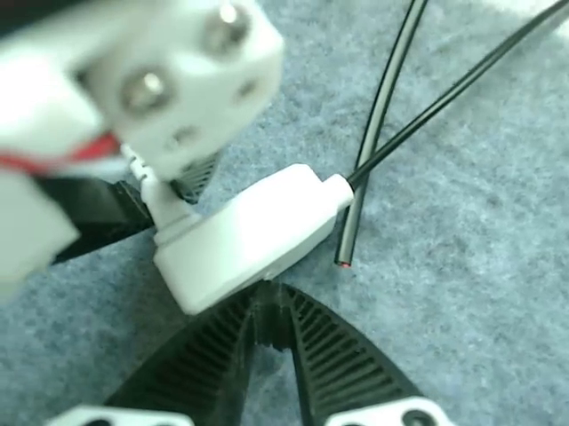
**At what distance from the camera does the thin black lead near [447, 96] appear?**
around 14.2cm

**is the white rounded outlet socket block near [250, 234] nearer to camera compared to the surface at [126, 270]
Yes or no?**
yes

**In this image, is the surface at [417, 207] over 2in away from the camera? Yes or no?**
yes

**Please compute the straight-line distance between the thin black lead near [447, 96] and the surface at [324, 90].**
around 4.3cm

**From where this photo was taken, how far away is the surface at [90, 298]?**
around 13.7cm

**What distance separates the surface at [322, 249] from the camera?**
around 13.8cm

